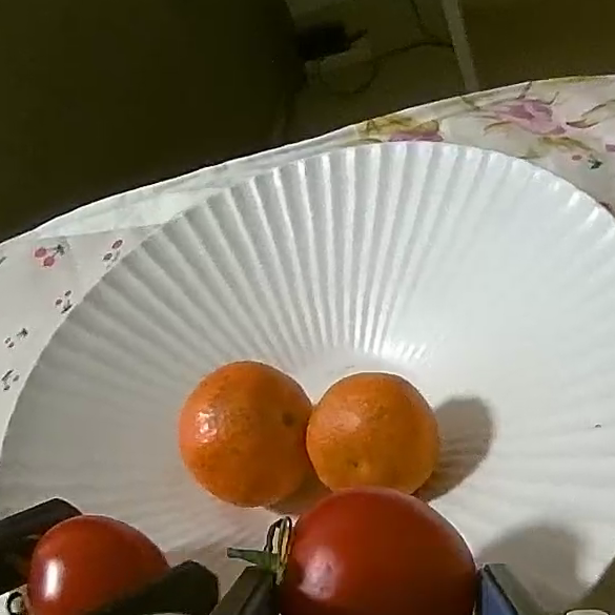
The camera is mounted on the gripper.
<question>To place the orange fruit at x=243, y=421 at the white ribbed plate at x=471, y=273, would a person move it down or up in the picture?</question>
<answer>up</answer>
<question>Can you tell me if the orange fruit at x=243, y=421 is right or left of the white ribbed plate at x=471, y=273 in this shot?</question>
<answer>left</answer>
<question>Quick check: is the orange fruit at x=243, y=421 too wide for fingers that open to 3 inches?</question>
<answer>Nope</answer>
